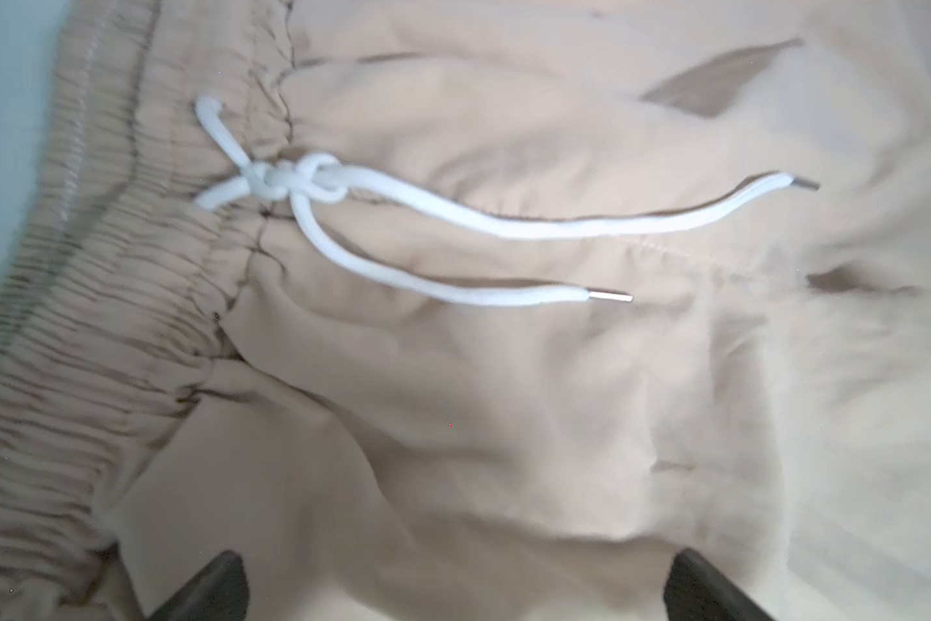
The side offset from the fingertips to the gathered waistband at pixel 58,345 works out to 11 cm left.
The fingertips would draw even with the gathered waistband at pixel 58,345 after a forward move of 5 cm.
